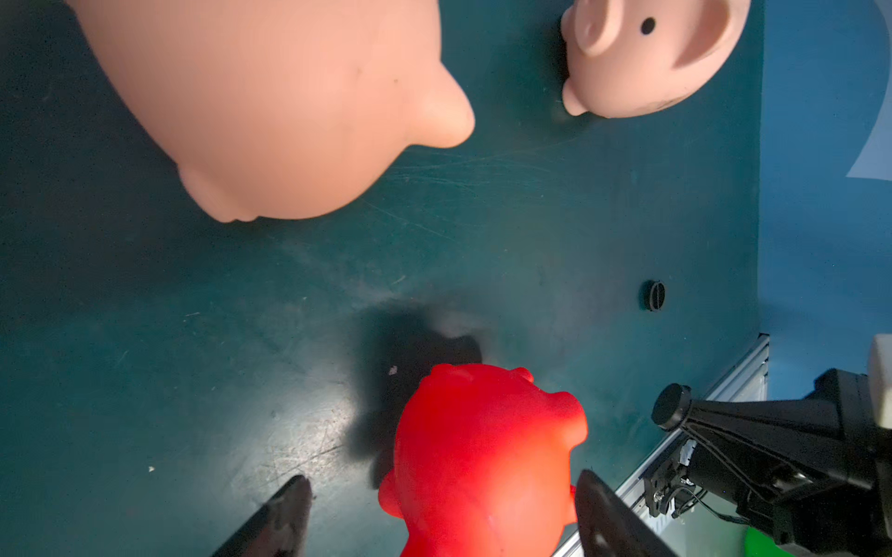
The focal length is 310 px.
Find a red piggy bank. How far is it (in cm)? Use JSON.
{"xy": [478, 490], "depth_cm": 14.3}
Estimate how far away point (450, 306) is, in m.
0.230
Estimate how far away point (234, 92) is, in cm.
8.4
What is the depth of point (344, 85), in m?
0.092
